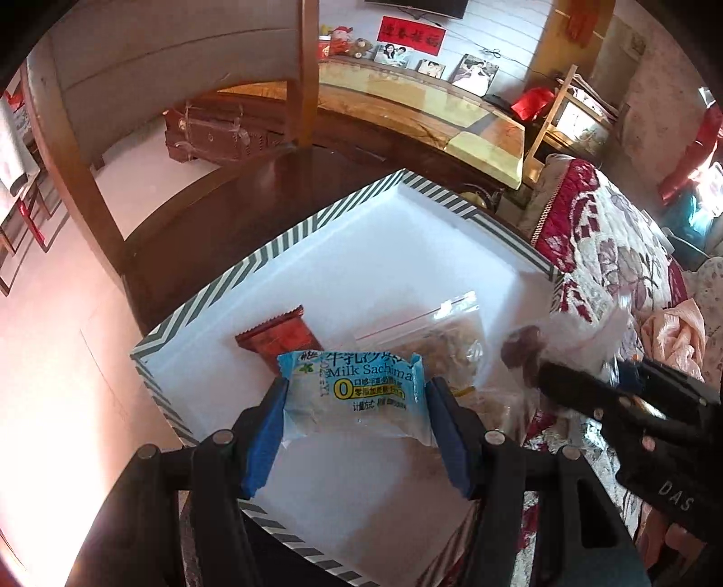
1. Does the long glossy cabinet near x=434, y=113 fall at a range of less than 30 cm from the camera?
no
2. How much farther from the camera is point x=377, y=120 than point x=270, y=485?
34.8 cm
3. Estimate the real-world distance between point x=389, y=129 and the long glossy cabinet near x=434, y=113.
19.5 cm
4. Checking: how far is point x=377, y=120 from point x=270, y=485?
62.2 cm
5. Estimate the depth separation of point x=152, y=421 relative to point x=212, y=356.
29.7 cm
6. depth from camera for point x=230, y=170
30.7 cm
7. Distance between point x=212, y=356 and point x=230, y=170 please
26.6 cm
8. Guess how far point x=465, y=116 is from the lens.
62.6 cm
